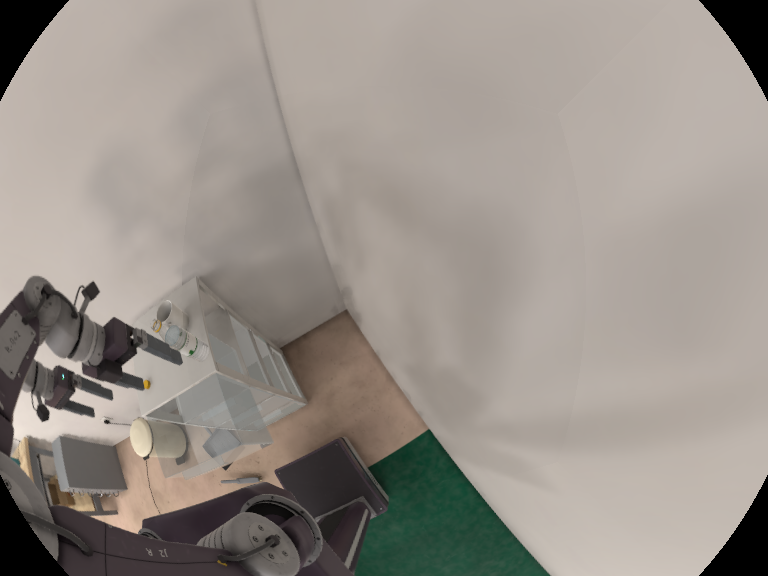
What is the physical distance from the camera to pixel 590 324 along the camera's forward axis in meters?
0.140

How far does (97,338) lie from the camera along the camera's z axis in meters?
0.184

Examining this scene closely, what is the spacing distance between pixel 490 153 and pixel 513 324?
0.158m

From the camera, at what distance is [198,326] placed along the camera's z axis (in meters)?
0.664

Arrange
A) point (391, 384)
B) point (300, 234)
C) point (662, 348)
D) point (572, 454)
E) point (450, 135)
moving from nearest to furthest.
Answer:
point (662, 348) → point (450, 135) → point (572, 454) → point (300, 234) → point (391, 384)

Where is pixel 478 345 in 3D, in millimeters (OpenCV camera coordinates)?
(123, 75, 314)

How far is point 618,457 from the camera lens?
135mm

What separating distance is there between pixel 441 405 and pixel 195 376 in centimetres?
73.5

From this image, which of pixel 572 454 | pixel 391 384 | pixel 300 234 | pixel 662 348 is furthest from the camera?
pixel 391 384

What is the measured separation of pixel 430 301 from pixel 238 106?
68.3 centimetres

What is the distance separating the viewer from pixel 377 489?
38.54 inches

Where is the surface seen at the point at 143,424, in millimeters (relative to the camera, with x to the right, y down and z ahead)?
(-1425, 809, 886)

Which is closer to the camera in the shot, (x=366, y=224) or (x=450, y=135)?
(x=450, y=135)

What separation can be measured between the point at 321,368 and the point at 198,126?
136.0 centimetres

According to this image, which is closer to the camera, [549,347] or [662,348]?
[662,348]

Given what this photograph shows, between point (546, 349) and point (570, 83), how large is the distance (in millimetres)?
206

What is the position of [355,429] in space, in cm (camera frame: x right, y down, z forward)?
(-15.8, 78.7, 127.7)

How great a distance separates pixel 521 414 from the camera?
0.944 feet

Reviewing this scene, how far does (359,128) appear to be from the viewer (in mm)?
284

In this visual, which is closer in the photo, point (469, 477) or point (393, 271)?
point (393, 271)

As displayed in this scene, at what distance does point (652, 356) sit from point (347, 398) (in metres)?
1.455

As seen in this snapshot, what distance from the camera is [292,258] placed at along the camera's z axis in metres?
1.048

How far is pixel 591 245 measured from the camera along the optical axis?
117 mm
